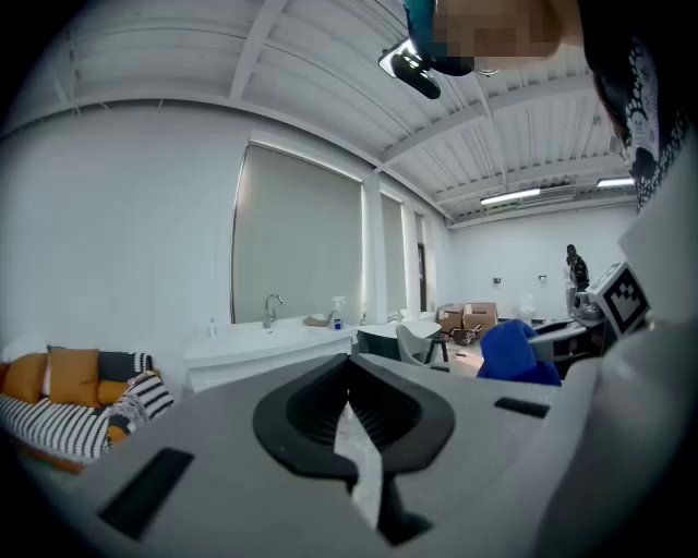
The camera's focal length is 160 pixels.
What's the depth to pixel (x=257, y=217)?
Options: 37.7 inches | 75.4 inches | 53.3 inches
53.3 inches
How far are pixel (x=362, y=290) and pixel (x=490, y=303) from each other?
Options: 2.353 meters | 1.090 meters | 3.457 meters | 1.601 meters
2.353 meters
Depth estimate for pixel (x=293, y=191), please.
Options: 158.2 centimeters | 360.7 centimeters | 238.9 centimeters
158.2 centimeters
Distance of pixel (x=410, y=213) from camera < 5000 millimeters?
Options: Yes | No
Yes
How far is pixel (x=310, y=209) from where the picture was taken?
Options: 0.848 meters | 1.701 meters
1.701 meters
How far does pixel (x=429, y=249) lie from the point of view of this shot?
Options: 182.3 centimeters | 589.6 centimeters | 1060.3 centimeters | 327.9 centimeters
327.9 centimeters
